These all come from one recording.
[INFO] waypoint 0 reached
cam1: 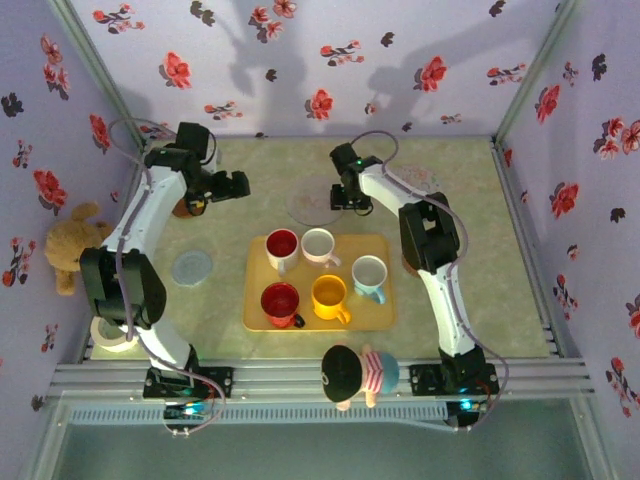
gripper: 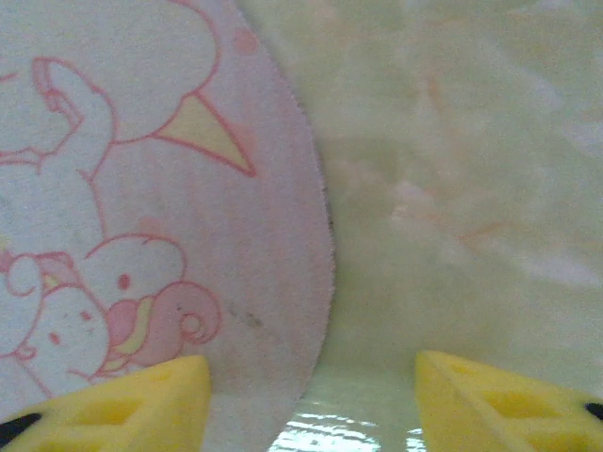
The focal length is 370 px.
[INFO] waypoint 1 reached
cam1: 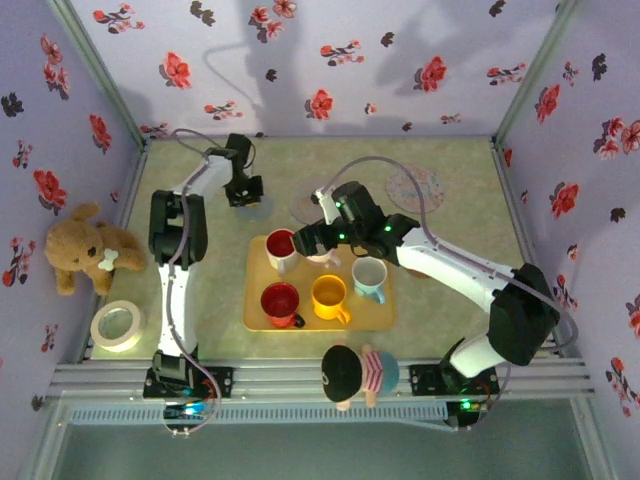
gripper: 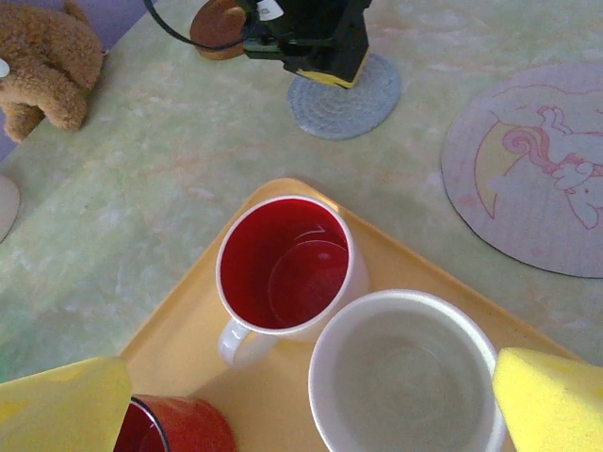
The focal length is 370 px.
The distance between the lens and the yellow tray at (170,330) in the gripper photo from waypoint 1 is 30.8 cm.
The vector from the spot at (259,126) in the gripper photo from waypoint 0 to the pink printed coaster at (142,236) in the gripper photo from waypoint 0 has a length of 4.0 cm.
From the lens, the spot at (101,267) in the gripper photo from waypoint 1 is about 36.1 cm away.
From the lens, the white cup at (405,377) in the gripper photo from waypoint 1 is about 23.8 cm away.
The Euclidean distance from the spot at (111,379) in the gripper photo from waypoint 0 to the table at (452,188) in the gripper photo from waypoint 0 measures 10.1 cm.
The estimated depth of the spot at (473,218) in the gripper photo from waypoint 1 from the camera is 27.2 cm.
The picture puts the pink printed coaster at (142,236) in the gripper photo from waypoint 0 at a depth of 9.2 cm.
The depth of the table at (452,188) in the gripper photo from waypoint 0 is 8.6 cm.
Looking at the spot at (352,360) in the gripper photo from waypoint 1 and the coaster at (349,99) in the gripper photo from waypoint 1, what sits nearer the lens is the spot at (352,360) in the gripper photo from waypoint 1.
